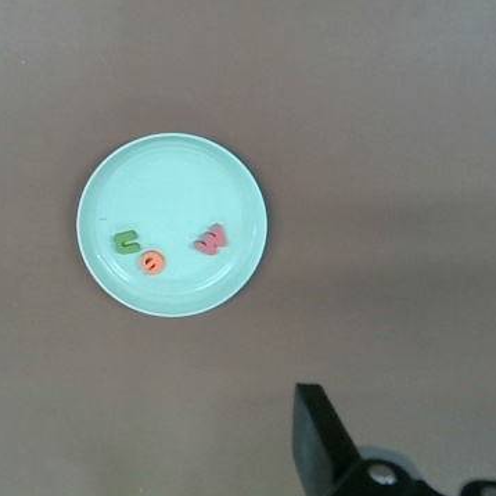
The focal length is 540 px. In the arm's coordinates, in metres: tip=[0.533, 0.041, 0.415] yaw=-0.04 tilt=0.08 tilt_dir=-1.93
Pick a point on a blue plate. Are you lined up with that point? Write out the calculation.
Blue plate: pixel (168, 184)
Going straight down, the gripper lands at: (171, 183)
Offset right in the image: about -0.004 m
Offset up in the image: about -0.002 m
Image right, in the arm's axes = (cos(yaw), sin(yaw)) = (cos(-0.04), sin(-0.04)) = (0.999, -0.040)
Image up, in the arm's axes = (-sin(yaw), cos(yaw)) = (0.040, 0.999)
Move = offset right * image right + offset up * image up = -0.004 * (0.999, -0.040) + (-0.002) * (0.040, 0.999) = (-0.004, -0.002) m
Goal = tip + move = (0.533, 0.041) + (-0.004, -0.002) = (0.529, 0.039) m
Length of the move = sqrt((-0.004)^2 + (-0.002)^2) = 0.004 m
Lined up (within 0.02 m)? 0.004 < 0.02, so yes
